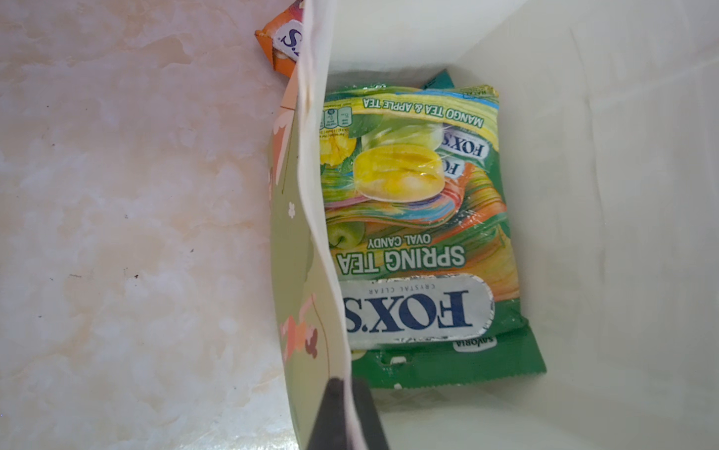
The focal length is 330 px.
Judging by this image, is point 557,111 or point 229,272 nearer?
point 557,111

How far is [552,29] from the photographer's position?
0.162 meters

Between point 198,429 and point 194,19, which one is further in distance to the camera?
point 194,19

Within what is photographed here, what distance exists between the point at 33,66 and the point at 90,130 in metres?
0.066

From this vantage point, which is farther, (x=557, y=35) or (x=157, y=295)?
(x=157, y=295)

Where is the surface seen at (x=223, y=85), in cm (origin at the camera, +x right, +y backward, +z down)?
(-13.0, -30.4, -12.4)

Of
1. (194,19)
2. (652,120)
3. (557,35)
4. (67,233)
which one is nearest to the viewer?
(652,120)

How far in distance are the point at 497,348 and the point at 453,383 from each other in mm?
32

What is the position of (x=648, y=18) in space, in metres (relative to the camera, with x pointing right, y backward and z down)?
(0.114, -0.131, -0.077)

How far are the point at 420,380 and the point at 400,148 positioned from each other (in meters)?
0.126

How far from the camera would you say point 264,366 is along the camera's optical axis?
297 millimetres

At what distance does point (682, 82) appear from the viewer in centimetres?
13.0

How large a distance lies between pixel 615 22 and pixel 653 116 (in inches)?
1.59

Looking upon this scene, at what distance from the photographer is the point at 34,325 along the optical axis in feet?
0.813

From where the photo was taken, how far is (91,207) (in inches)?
10.42

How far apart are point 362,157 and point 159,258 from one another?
0.203 m

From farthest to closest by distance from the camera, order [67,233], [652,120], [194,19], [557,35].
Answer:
1. [194,19]
2. [67,233]
3. [557,35]
4. [652,120]

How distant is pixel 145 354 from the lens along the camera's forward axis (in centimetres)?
26.9

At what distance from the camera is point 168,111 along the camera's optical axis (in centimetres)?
28.8

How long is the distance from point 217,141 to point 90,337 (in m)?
0.180

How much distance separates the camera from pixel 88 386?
10.08 inches

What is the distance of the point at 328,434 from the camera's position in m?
0.074

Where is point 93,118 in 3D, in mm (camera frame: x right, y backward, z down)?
(-226, -270, -85)
